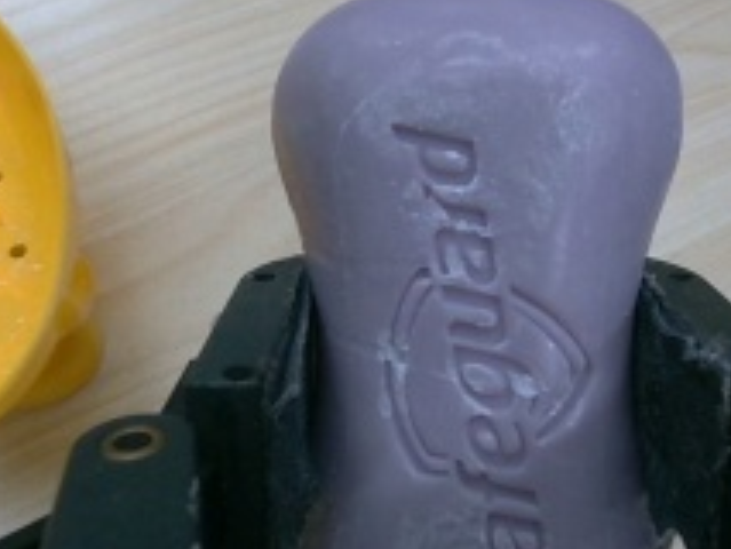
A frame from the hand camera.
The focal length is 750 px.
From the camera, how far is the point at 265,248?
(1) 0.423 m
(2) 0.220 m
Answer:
2
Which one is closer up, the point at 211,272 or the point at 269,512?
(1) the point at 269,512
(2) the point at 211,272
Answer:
1
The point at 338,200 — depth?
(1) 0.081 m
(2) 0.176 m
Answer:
1
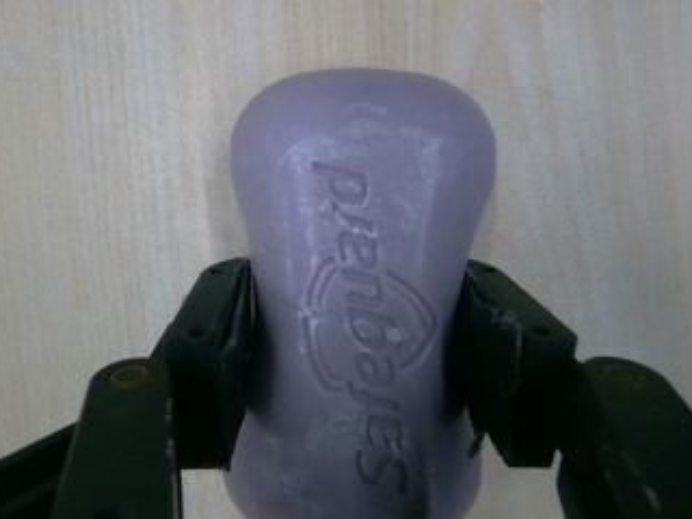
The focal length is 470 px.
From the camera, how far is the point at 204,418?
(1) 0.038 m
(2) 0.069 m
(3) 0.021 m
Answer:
2
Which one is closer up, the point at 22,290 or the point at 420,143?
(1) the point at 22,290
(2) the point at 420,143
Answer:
2
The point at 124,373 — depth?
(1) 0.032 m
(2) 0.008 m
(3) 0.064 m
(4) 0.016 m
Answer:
3
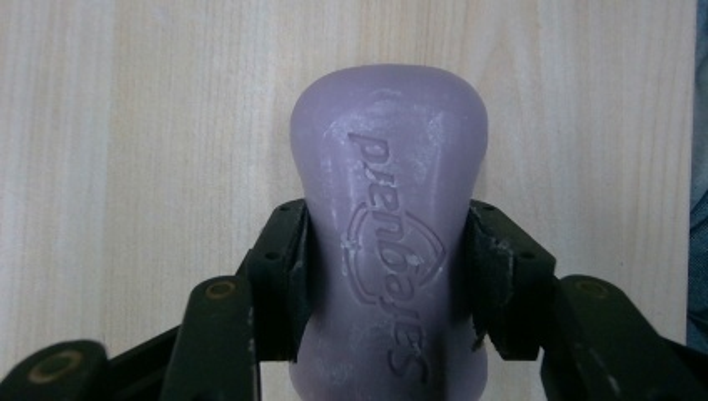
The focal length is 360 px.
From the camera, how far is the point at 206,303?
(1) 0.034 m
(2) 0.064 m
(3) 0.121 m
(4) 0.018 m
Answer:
2
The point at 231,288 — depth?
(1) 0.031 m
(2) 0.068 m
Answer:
2
